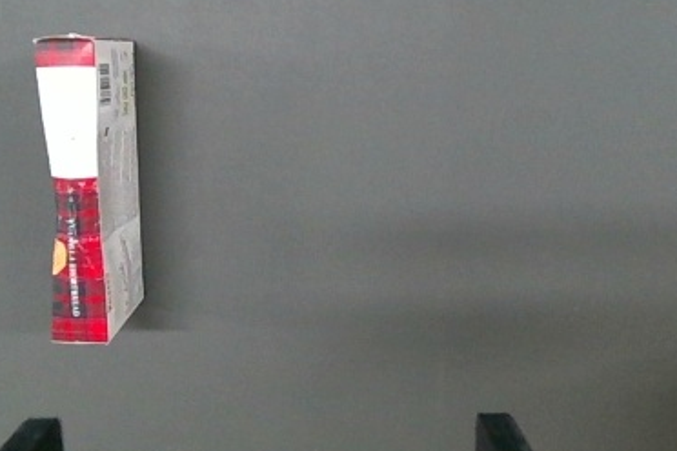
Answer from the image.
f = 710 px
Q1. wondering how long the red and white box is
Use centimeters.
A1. about 20.6 cm

